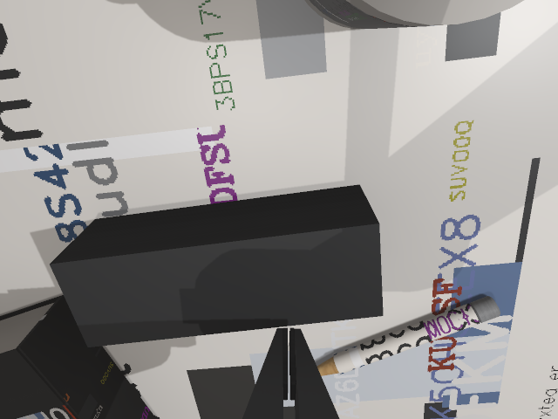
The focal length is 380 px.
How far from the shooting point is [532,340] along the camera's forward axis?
197mm

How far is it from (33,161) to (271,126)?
0.10m

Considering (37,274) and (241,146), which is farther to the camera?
(37,274)

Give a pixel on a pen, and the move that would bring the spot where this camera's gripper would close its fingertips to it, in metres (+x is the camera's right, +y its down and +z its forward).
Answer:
[411, 336], offset (0.060, 0.015, 0.043)

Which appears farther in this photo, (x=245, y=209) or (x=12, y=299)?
(x=12, y=299)

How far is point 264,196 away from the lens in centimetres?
16.5

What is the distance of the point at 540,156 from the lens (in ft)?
0.51

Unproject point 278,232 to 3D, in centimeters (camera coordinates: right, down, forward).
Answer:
(0.0, 0.8, 13.3)

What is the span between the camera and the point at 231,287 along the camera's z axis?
0.460ft

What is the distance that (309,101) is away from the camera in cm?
14.8

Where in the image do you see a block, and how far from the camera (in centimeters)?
[225,267], 13.7 centimeters

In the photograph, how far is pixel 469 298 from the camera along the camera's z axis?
0.19 metres

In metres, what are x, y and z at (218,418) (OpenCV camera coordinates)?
(-0.035, 0.121, 0.223)

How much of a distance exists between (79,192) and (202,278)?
0.233ft

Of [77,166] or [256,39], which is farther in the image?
[77,166]

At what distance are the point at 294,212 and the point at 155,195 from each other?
0.06 meters

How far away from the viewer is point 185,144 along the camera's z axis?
15.6 cm

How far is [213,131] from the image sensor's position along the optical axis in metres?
0.15

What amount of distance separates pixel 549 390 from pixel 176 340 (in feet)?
0.67
